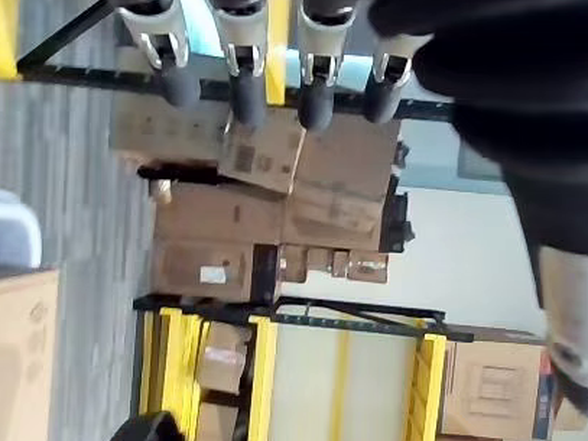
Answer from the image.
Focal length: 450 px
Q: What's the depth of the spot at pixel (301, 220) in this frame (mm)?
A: around 1721 millimeters
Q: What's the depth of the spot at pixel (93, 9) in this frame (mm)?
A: around 829 millimeters
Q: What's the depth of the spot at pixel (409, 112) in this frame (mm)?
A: around 840 millimeters
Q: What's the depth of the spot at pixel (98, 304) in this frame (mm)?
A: around 1361 millimeters
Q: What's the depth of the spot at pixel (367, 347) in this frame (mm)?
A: around 2020 millimeters
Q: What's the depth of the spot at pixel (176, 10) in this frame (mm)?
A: around 150 millimeters
